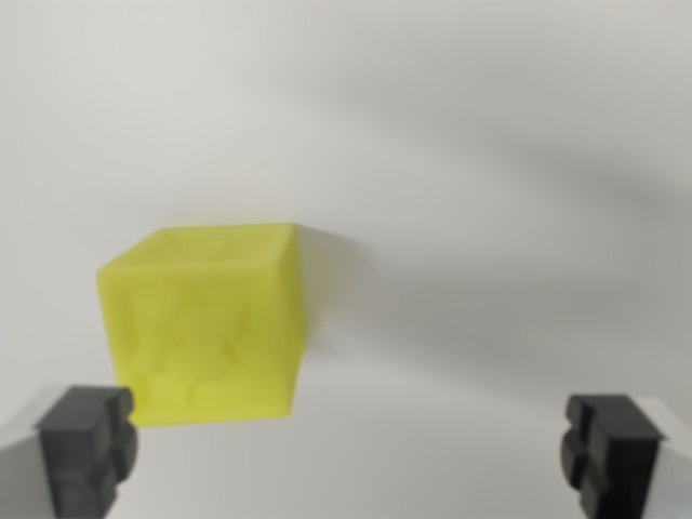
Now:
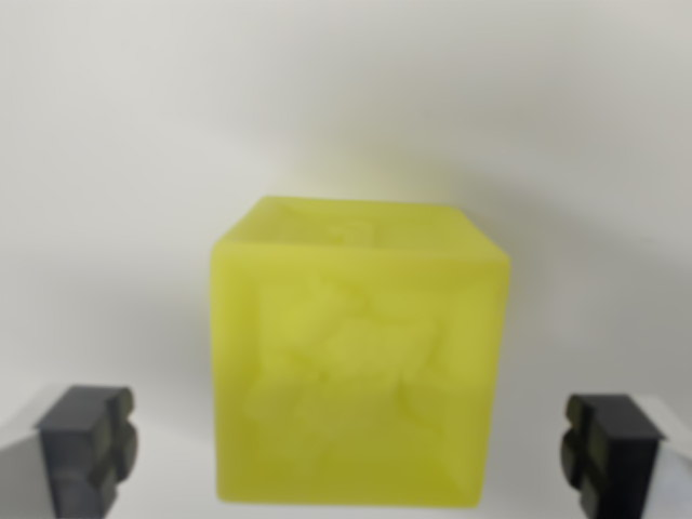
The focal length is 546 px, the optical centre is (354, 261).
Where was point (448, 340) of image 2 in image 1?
[250, 315]
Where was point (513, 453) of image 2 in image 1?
[365, 395]
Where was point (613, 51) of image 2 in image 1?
[379, 109]
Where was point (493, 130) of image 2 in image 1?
[307, 169]
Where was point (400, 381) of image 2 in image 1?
[225, 343]
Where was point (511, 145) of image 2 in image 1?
[322, 178]
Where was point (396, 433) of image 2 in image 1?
[228, 376]
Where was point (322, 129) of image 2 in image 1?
[190, 179]
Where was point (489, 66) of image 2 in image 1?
[296, 127]
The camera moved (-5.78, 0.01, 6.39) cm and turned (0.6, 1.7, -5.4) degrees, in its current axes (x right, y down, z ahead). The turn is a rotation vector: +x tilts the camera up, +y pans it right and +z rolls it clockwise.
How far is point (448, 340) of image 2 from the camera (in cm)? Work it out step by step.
In image 1: (250, 315)
Lens distortion: small
With the camera's turn undone = (250, 315) rotated by (-0.6, -1.7, 5.4) degrees = (228, 310)
Parallax in x = 228 - 448 = -220 px
Pixels from centre = 228 - 354 = -126 px
Depth = (focal length * move right - pixels from centre * move ahead) / parallax = (546 * (-5.78) - (-126) * 6.39) / (-220) = (-3155.88 - (-805.14)) / (-220) = -2350.74 / (-220) = 10.7 cm
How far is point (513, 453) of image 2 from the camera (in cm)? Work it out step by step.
In image 1: (365, 395)
Lens distortion: small
With the camera's turn undone = (365, 395) rotated by (-0.6, -1.7, 5.4) degrees = (336, 401)
Parallax in x = 336 - 513 = -177 px
Pixels from centre = 336 - 354 = -18 px
Depth = (focal length * move right - pixels from centre * move ahead) / parallax = (546 * (-5.78) - (-18) * 6.39) / (-177) = (-3155.88 - (-115.02)) / (-177) = -3040.86 / (-177) = 17.2 cm
